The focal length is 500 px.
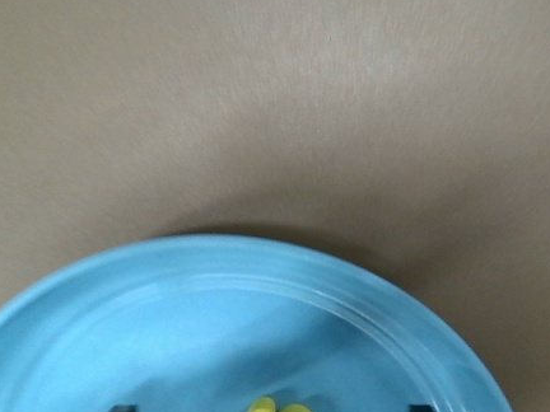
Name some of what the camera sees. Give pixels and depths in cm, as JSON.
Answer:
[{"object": "blue plate", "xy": [49, 342], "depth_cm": 16.2}]

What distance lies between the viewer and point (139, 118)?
16.5 centimetres

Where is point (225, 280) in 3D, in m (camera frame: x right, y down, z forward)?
(-0.015, 0.023, 0.155)

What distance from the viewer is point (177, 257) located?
0.15 m

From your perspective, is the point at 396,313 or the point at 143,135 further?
the point at 143,135

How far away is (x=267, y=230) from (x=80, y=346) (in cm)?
7.3

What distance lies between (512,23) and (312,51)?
0.207 ft

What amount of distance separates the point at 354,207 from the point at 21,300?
10.6 centimetres

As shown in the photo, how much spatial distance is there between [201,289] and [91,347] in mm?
44

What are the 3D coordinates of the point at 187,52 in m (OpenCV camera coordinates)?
(-0.028, -0.049, 0.162)

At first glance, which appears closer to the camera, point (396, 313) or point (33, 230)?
point (396, 313)

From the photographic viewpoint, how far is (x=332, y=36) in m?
0.16

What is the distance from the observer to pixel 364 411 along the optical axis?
0.16 meters

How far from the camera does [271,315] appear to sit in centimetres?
15.9

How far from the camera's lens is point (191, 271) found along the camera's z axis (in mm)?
153

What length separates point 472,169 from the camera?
0.16 meters

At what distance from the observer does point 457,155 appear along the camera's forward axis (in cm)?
15.8
